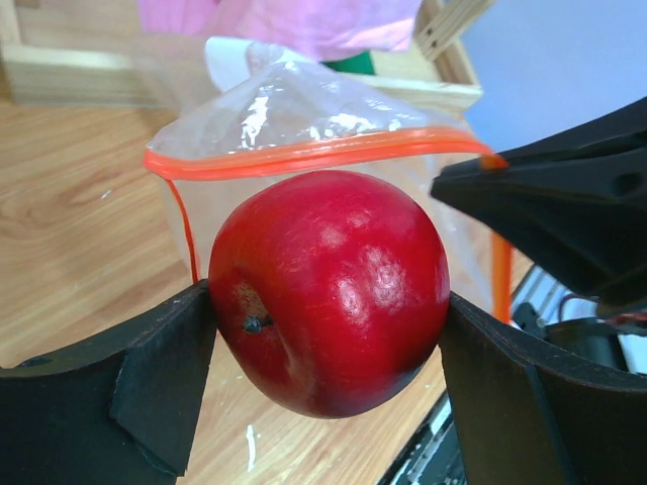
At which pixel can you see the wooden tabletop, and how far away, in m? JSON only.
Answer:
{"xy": [71, 233], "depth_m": 0.308}

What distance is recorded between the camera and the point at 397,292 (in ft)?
0.344

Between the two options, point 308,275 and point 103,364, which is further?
point 308,275

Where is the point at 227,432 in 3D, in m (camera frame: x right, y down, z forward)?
(-0.083, 0.152, 0.318)

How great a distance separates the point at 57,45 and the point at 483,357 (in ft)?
1.383

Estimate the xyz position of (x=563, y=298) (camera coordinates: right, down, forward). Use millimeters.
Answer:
(363, 81, 608)

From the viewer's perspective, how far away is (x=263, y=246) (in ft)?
0.346

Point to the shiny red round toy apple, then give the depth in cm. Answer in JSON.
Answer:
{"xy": [329, 294], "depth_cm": 9.9}

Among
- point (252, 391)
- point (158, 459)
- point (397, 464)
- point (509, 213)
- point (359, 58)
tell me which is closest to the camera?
point (158, 459)

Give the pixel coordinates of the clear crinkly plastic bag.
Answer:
(292, 111)

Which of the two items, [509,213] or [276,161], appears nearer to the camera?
[276,161]

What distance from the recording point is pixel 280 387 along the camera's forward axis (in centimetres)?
11.4

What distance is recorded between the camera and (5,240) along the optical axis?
28.5 centimetres

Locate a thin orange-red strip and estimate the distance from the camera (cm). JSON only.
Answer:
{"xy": [303, 153], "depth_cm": 12.7}

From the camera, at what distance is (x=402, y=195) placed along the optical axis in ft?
0.403

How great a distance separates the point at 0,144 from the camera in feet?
0.993

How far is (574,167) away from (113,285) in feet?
1.039

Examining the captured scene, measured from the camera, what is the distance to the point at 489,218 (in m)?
0.173

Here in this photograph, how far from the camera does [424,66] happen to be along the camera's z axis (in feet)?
2.029

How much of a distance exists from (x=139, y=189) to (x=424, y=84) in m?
0.377

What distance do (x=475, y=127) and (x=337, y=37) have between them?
0.525m
